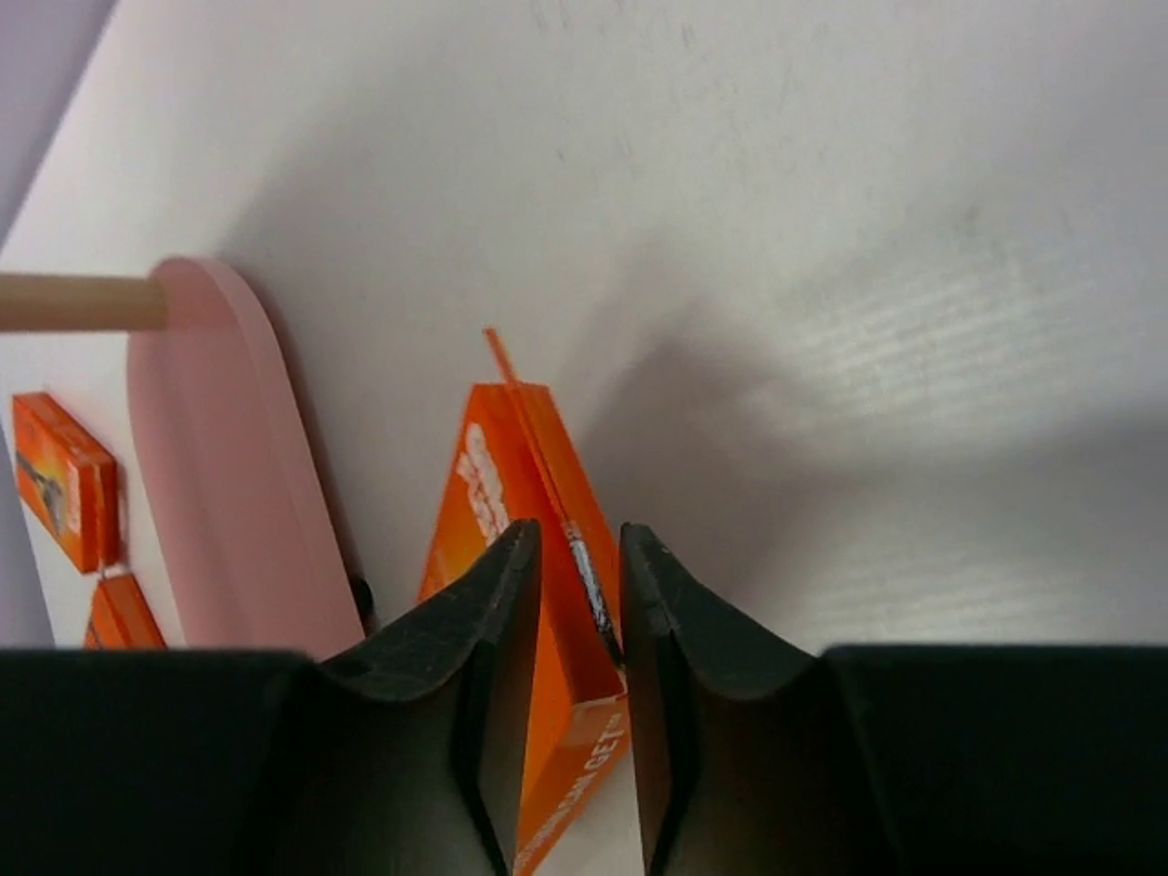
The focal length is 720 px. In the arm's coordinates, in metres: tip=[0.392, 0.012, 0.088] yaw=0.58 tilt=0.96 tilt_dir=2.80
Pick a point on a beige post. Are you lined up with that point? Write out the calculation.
Beige post: at (39, 302)
Going straight down, the gripper lands at: (585, 520)
Gap right in the image ≈ -0.337 m
Gap up in the image ≈ 0.052 m
Image right, in the arm's axes = (cos(yaw), sin(yaw)) = (cos(0.58), sin(0.58)) = (0.836, 0.548)
Image up, in the arm's axes = (-sin(yaw), cos(yaw)) = (-0.548, 0.836)
Move = gap right × image right + gap up × image up = -0.337 × (0.836, 0.548) + 0.052 × (-0.548, 0.836) = (-0.310, -0.141) m
Target = tip + move = (0.392, 0.012) + (-0.310, -0.141) = (0.082, -0.129) m
Length of the move = √((-0.310)² + (-0.141)²) = 0.341 m
Lined up (within 0.02 m)? 0.341 ≥ 0.02, so no
